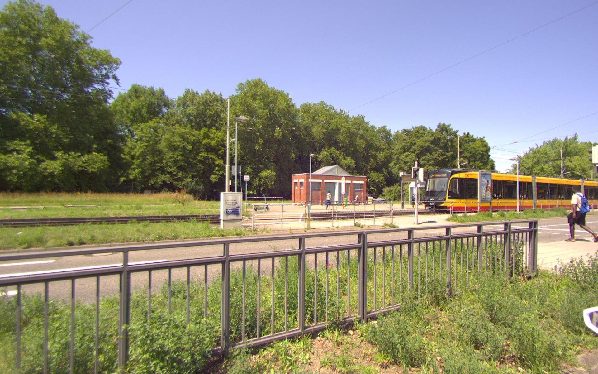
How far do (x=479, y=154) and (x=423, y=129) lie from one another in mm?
14063

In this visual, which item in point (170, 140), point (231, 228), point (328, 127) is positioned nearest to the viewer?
point (231, 228)

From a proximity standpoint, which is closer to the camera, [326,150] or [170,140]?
[170,140]

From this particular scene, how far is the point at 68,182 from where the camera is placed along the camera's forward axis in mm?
35253

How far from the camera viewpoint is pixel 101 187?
131ft

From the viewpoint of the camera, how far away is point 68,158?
34.9m

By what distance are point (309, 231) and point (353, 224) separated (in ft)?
8.70

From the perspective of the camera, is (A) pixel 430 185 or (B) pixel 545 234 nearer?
(B) pixel 545 234

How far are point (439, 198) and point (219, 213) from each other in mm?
15734

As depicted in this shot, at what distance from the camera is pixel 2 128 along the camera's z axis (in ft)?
110

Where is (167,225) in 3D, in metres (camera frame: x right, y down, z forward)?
(-4.80, 1.26, 11.02)

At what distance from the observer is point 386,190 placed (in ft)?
158

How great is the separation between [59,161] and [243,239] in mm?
34596

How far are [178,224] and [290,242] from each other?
14.3ft

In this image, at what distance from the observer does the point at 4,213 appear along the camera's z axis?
15.0 meters

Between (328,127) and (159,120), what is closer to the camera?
(159,120)

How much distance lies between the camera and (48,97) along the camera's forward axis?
36.3 m

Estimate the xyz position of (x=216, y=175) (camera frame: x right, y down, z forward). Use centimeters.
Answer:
(-1442, -219, 5242)

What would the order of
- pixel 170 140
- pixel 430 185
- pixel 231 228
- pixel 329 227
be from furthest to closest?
1. pixel 170 140
2. pixel 430 185
3. pixel 329 227
4. pixel 231 228

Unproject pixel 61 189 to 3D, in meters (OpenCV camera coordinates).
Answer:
(-27.53, 0.09, 35.23)

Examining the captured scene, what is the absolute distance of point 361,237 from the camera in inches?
419

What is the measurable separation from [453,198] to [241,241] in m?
18.4

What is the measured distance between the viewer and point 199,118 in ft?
188
